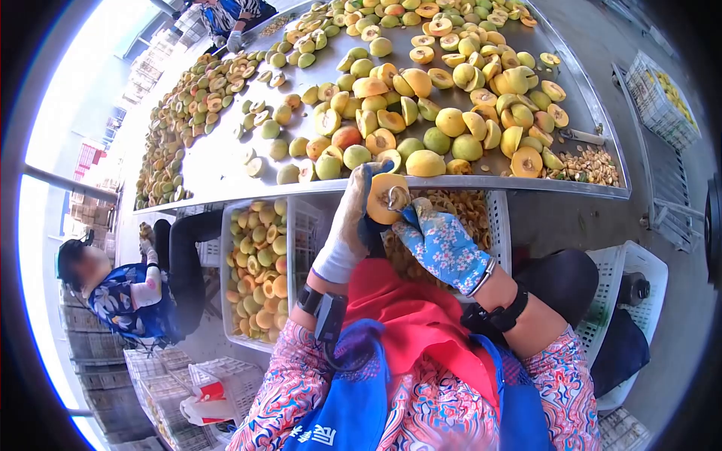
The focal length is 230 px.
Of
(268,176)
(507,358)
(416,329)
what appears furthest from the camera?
(268,176)

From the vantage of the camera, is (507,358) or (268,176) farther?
(268,176)

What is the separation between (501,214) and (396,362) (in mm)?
433

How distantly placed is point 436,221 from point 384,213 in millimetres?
69

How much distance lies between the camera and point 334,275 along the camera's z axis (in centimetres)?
31.7

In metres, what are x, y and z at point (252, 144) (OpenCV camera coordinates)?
(-0.368, -0.268, 0.607)

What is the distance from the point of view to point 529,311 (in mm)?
230

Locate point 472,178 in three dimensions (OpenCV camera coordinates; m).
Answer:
(0.167, -0.088, 0.350)

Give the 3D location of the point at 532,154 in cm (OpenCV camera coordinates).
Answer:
(29.6, -14.2, 33.1)

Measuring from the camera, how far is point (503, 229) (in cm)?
48.8

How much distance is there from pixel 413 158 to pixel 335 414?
390 millimetres

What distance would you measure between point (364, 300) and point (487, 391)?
0.970 ft

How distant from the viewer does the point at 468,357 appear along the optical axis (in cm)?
20.6

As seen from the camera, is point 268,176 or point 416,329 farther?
point 268,176

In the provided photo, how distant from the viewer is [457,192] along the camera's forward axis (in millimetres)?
701

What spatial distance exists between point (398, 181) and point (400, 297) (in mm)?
254

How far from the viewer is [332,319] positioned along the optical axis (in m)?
0.279

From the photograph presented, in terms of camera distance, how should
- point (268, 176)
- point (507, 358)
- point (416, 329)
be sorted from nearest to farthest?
1. point (507, 358)
2. point (416, 329)
3. point (268, 176)

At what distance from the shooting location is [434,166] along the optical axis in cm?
36.6

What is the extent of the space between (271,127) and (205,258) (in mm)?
683

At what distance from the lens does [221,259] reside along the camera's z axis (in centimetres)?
74.6

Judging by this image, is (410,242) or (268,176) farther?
(268,176)

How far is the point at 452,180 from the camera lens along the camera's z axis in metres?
0.356
